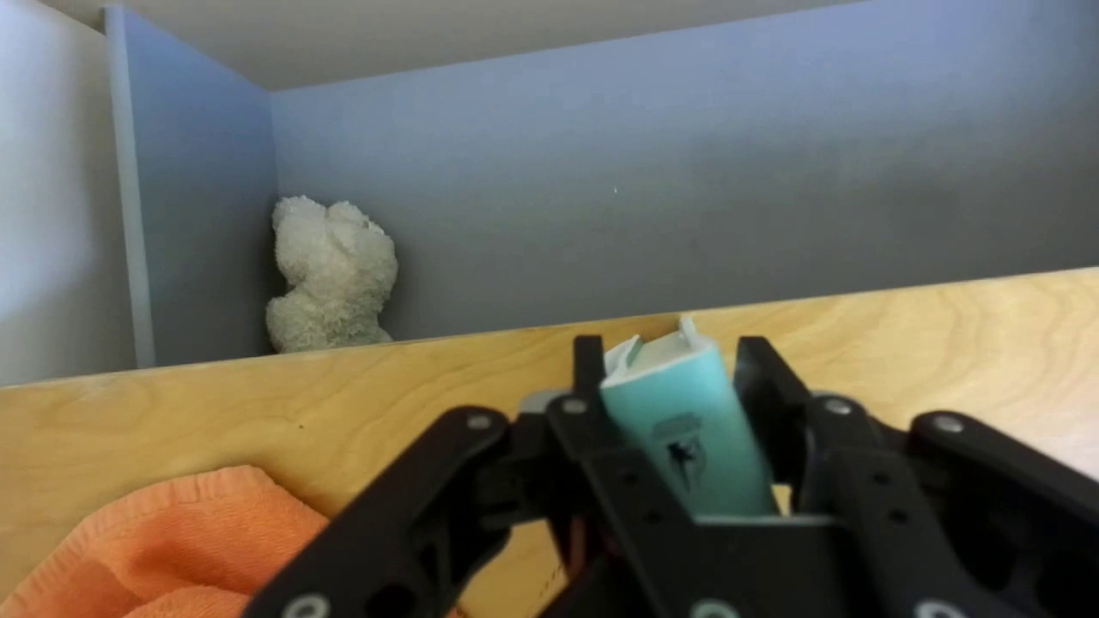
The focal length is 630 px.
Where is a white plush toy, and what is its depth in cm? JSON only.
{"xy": [333, 247], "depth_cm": 45.8}
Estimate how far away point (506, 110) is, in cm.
51.7
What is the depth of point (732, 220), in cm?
49.5
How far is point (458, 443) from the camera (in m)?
0.111
